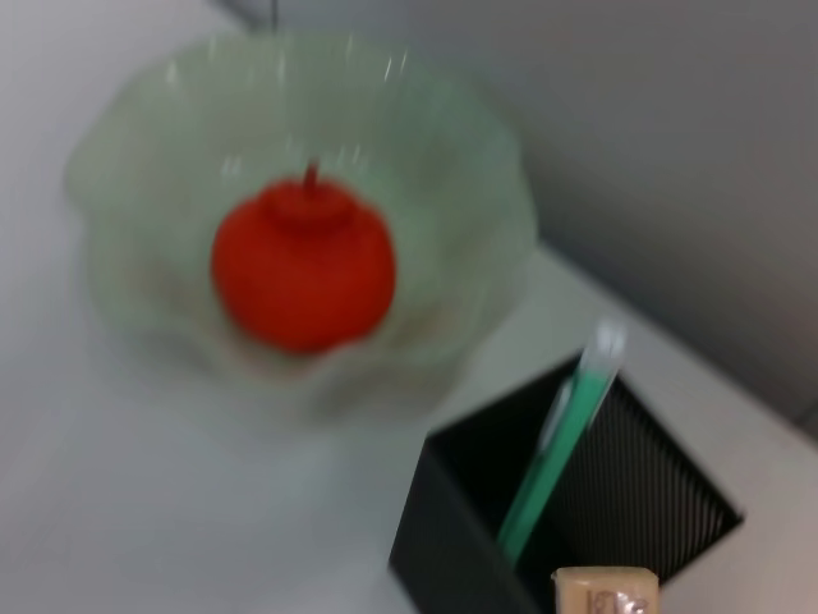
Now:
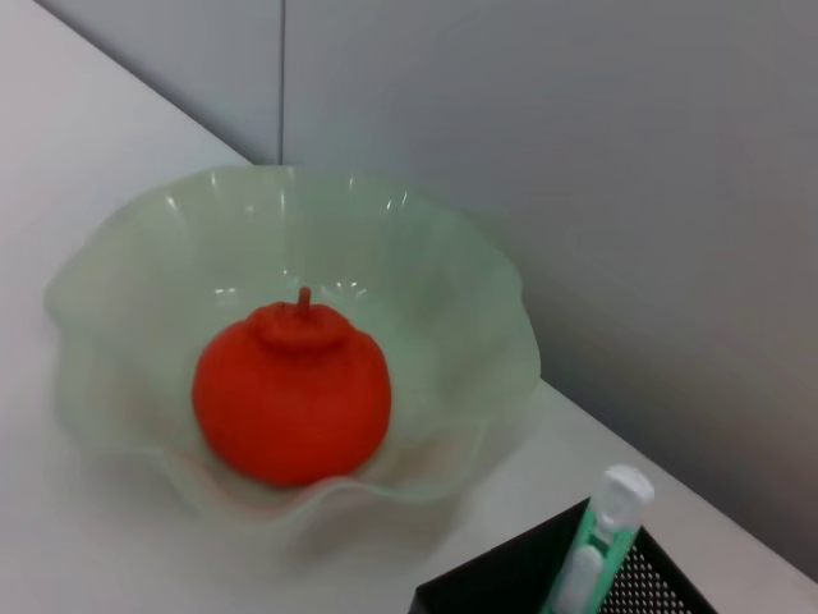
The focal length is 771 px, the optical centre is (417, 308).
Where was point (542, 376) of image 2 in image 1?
[538, 240]
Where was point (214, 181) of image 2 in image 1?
[212, 52]
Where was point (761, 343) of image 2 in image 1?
[747, 206]
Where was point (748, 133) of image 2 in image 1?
out of view
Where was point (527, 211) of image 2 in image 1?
[525, 78]
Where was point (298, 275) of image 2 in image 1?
[300, 145]
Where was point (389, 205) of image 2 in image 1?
[387, 72]
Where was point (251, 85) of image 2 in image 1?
out of view
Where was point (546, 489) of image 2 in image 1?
[541, 346]
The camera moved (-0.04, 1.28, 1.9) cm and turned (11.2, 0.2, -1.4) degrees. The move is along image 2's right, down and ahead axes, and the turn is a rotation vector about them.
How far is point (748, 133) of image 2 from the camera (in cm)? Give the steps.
In image 1: out of view, so can't triangulate
Depth by eye ~ 30.1 cm
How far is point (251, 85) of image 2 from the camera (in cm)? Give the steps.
In image 1: out of view, so can't triangulate
Depth by eye ~ 50.6 cm
